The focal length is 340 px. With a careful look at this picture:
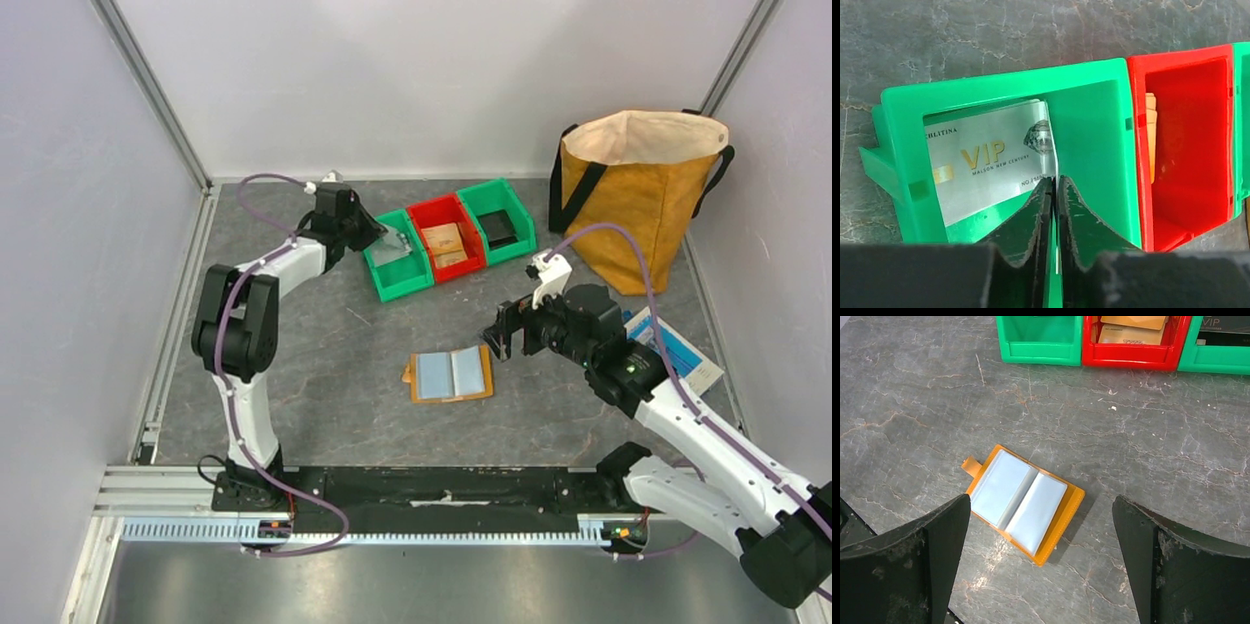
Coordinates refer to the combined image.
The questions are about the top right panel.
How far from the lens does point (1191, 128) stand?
0.280 meters

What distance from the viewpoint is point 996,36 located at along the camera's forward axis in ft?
0.707

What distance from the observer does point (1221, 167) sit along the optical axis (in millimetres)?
269

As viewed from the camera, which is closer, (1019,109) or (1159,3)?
(1019,109)

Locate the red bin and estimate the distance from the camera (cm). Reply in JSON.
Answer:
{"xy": [1186, 154], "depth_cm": 28.9}

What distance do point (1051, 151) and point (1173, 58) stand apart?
0.312 ft

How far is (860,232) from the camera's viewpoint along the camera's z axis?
7.20 inches

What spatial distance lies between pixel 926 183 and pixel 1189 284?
0.104 meters

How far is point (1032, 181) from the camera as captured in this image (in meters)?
0.222

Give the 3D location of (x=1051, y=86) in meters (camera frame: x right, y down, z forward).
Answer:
(0.003, -0.029, 0.148)

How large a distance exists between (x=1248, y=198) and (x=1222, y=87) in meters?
0.299

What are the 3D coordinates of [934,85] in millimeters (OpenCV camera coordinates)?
(-37, -23, 117)

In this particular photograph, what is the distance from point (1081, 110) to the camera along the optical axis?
0.654 feet

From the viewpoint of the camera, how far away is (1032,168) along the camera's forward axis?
0.221m

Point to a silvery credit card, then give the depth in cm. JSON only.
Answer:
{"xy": [989, 160], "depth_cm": 20.0}

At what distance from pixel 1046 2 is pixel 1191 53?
4.10 inches

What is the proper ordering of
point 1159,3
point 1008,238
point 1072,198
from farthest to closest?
point 1159,3
point 1072,198
point 1008,238

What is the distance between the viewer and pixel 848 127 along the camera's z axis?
173 mm

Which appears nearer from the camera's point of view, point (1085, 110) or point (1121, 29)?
point (1085, 110)
